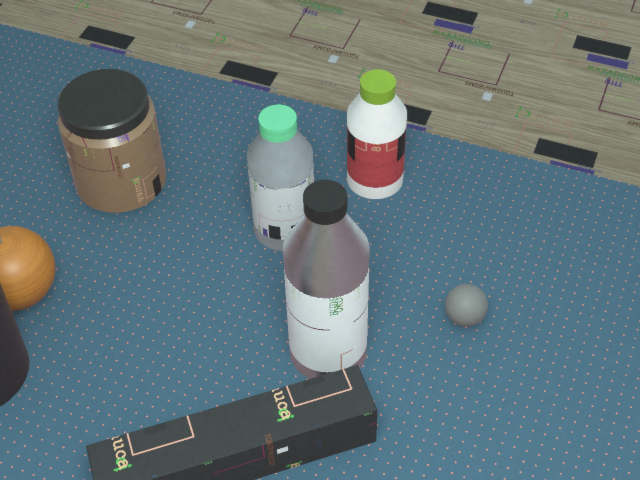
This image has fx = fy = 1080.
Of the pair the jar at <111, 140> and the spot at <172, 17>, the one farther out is the spot at <172, 17>.
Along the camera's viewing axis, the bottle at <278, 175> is 87.0 centimeters out.
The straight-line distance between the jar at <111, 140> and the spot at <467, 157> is 32.9 centimeters.
